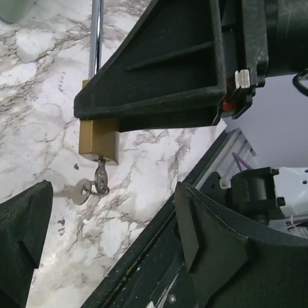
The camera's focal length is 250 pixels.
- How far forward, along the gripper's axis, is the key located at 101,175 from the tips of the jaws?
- 1.5 cm
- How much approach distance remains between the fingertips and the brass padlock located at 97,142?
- 2.0 cm
